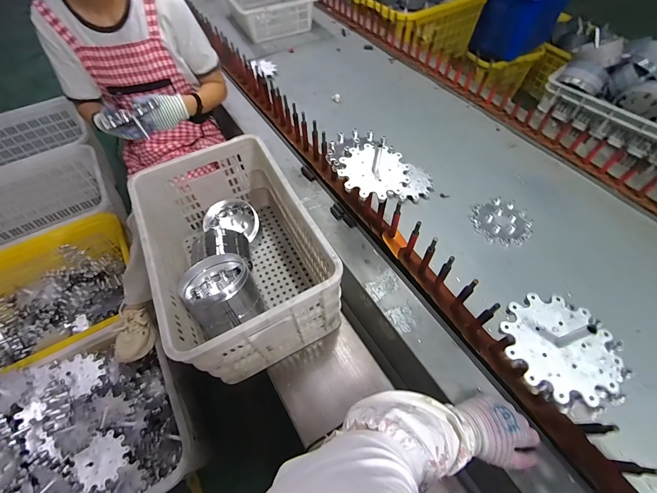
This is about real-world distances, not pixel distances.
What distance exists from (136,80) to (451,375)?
1137 mm

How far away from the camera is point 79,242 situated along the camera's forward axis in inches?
57.77

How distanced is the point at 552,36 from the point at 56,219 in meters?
3.397

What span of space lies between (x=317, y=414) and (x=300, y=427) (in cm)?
4.6

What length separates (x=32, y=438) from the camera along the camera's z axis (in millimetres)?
921

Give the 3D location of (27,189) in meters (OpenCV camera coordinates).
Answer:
(-1.772, -0.335, 1.789)

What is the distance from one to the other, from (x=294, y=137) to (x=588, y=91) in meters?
1.087

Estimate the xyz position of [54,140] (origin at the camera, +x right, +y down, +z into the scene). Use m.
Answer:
(-1.912, -0.736, 2.123)

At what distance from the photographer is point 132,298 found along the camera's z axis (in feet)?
3.381

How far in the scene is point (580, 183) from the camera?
84.4cm

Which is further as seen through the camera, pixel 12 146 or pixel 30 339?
pixel 12 146

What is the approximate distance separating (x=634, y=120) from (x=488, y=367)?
1.069 m

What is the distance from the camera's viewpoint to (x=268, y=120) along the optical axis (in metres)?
1.035

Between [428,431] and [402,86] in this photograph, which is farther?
[402,86]

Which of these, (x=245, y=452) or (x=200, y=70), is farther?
(x=245, y=452)

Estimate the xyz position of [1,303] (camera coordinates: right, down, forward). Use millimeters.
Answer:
(-1351, 235, 1255)

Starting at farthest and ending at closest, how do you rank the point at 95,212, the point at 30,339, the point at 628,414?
the point at 95,212 > the point at 30,339 > the point at 628,414

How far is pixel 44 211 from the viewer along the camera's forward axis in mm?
1857

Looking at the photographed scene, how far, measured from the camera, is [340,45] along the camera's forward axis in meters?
1.346

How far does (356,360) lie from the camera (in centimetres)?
77.7

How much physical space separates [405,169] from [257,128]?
62.7 cm

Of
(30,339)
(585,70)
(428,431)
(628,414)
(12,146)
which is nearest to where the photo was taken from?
(428,431)

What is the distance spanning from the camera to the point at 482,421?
50.2 centimetres
